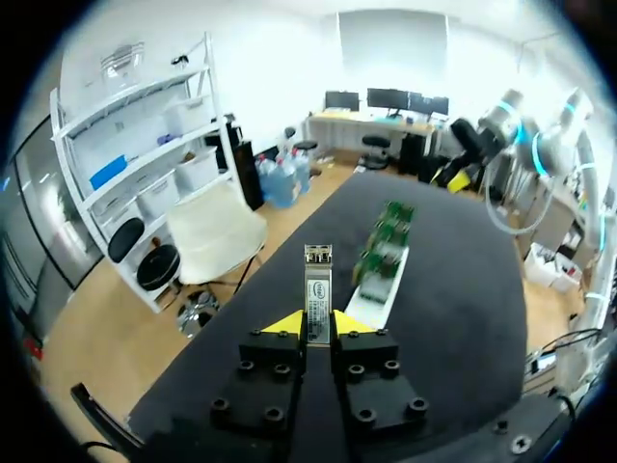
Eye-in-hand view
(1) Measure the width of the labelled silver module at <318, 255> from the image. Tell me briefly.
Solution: The labelled silver module at <318, 255> is approximately 1.4cm in width.
